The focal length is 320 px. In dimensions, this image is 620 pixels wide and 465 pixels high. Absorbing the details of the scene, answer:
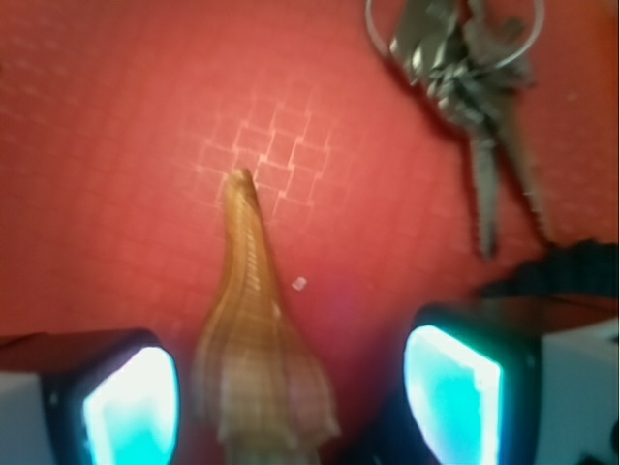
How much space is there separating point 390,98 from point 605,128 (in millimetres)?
74

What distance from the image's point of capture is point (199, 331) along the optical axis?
8.6 cm

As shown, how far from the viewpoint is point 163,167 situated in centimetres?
8.8

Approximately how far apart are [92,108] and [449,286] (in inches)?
4.51

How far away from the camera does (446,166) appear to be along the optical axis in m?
0.090

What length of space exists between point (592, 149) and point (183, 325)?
135 millimetres

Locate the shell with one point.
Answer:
[257, 350]

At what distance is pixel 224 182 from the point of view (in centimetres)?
8.8

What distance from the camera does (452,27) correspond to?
0.271 ft

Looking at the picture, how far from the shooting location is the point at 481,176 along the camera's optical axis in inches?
3.42

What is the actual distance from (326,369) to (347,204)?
46 millimetres

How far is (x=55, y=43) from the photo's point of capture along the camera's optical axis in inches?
3.52

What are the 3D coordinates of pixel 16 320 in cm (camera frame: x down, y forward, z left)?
(2.4, 8.5, 8.0)

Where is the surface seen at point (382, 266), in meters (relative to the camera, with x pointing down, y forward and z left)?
(0.008, 0.089, -0.024)

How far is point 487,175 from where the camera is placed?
0.087m
